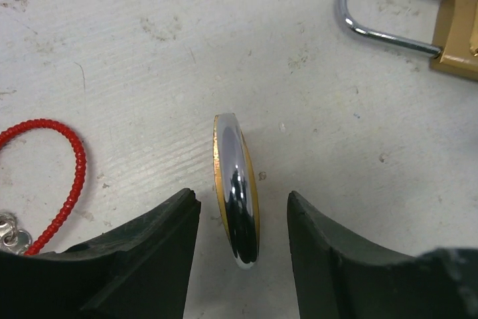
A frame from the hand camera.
After a 4.6 inches push forward along its pointing axis, is the end effector still shy of the brass padlock at <471, 52>? Yes or no?
=> No
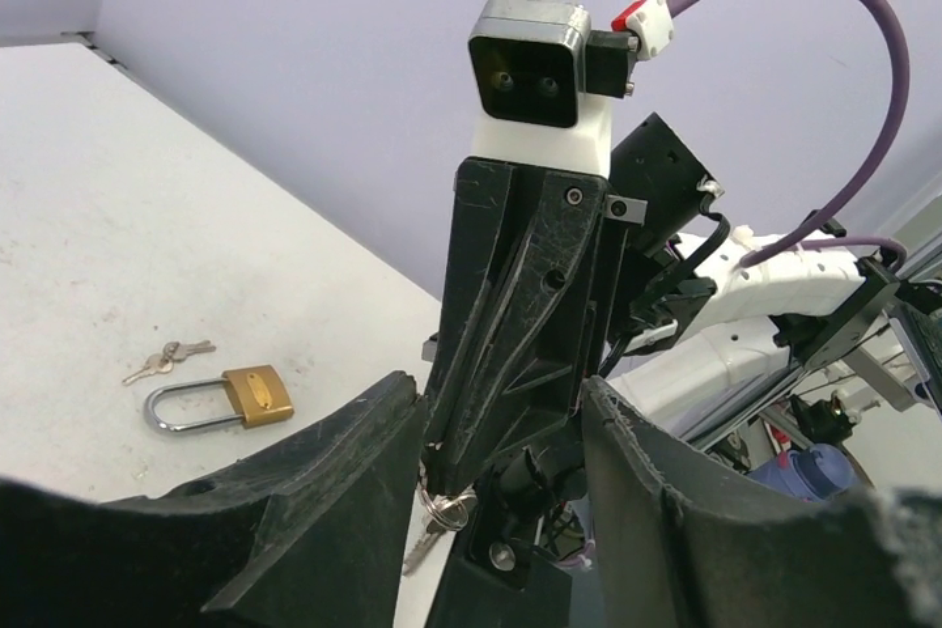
After a 10 inches push forward along its pointing axis, is the end effector still shy of the small padlock? Yes or no?
=> No
